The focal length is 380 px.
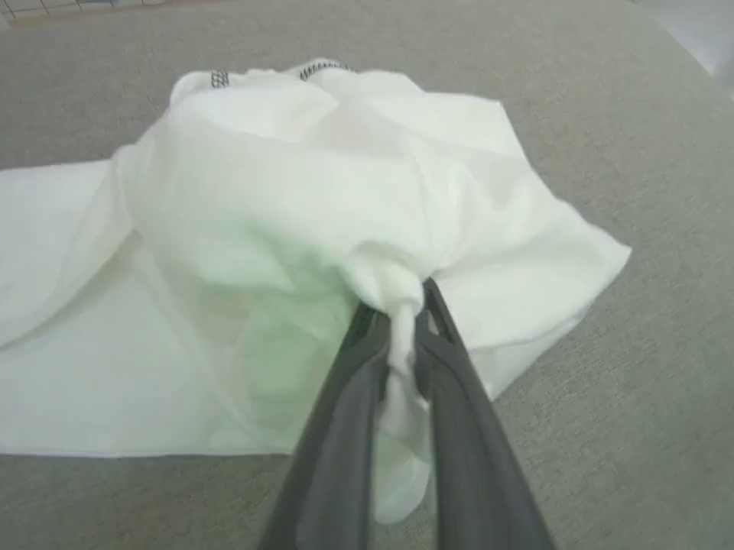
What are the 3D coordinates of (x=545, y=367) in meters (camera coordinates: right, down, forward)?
(0.103, 0.053, 0.212)

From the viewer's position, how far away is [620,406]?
21.3 cm

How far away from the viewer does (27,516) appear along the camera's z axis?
14.6 centimetres

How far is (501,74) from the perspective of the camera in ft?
1.026

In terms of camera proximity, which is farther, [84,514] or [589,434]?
[589,434]

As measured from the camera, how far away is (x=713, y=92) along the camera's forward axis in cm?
38.6

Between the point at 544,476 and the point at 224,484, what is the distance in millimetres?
154

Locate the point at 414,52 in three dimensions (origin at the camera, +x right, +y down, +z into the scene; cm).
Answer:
(3.9, -18.6, 30.4)

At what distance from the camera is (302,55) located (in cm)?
27.8

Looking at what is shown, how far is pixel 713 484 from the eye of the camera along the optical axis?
0.678ft

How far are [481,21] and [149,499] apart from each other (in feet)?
1.448

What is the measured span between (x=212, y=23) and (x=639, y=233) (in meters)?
0.358

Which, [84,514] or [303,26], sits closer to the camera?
[84,514]

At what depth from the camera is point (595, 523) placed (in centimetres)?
18.7

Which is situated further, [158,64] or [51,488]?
[158,64]

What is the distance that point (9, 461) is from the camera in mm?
152

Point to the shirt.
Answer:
(329,169)

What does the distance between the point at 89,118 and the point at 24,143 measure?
0.035 metres
